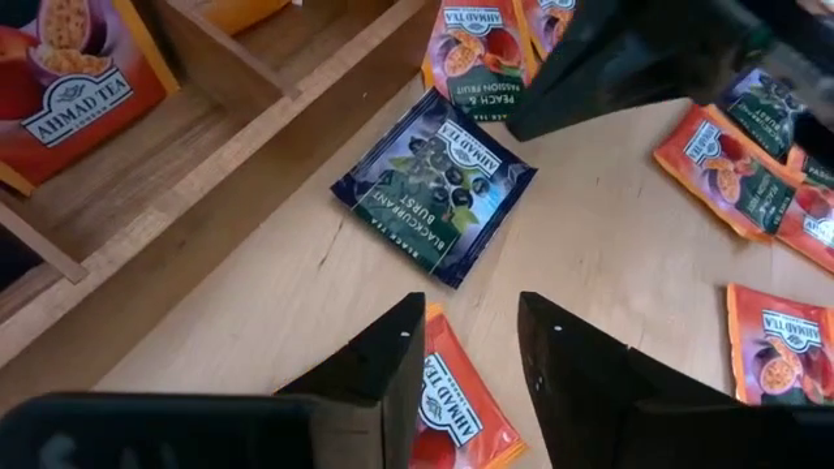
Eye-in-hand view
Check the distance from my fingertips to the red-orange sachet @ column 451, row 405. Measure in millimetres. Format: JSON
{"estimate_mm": 61}
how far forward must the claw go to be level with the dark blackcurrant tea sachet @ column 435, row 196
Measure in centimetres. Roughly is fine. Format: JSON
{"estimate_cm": 8}
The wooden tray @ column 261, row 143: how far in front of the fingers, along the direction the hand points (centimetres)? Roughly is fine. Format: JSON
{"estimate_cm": 3}
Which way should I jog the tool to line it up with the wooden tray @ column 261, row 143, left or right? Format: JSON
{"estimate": "left"}
